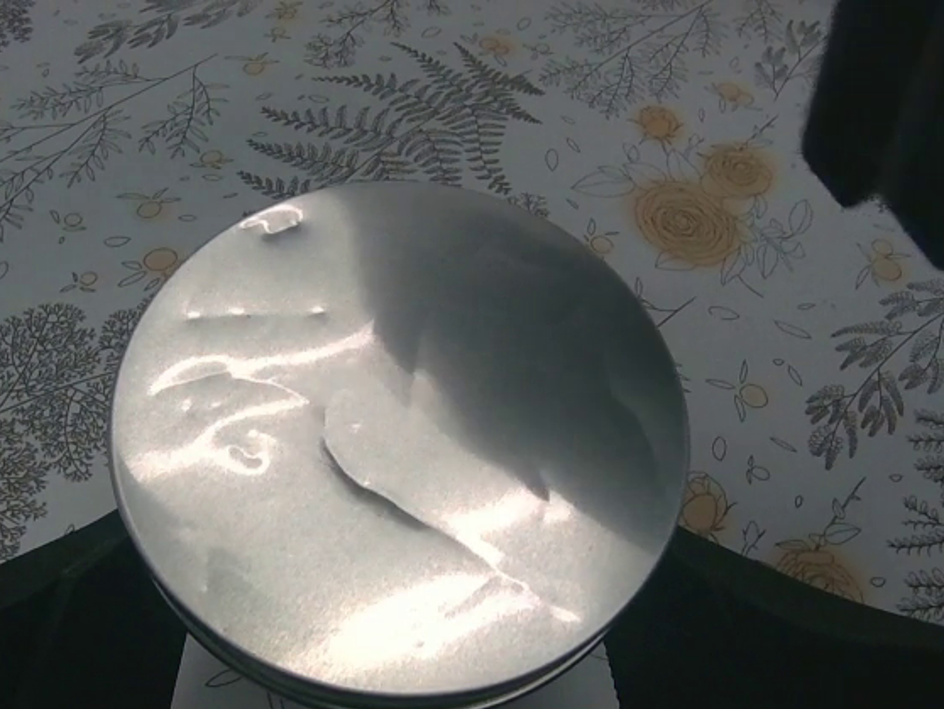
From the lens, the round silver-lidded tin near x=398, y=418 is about 9.2 cm away.
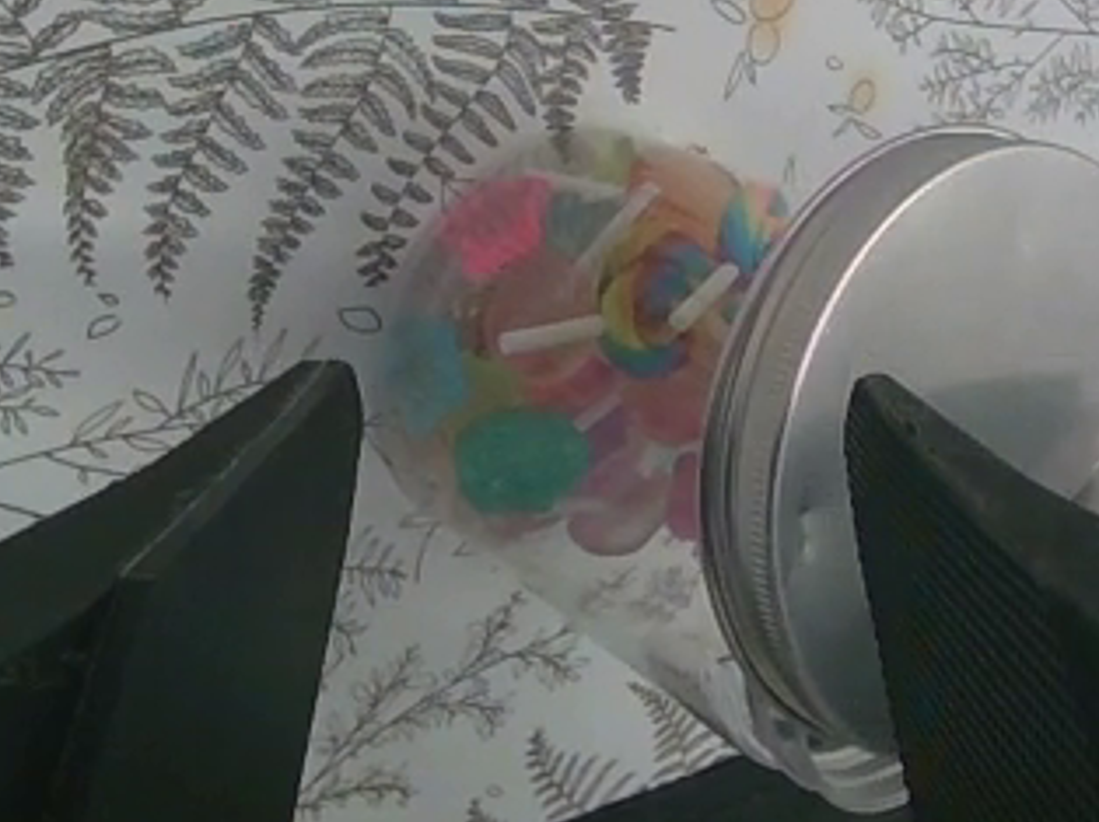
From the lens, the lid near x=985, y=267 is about 17.4 cm away.
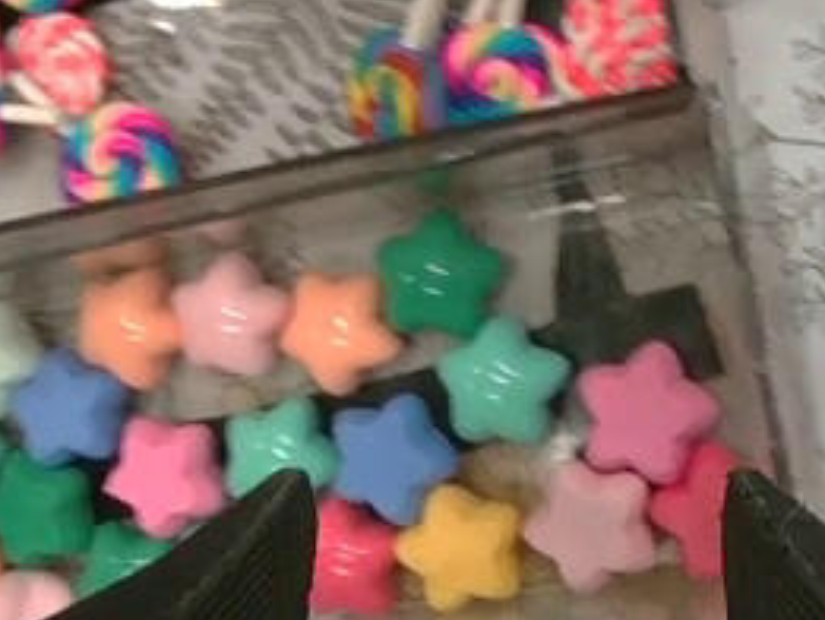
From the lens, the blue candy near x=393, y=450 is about 22.7 cm away.
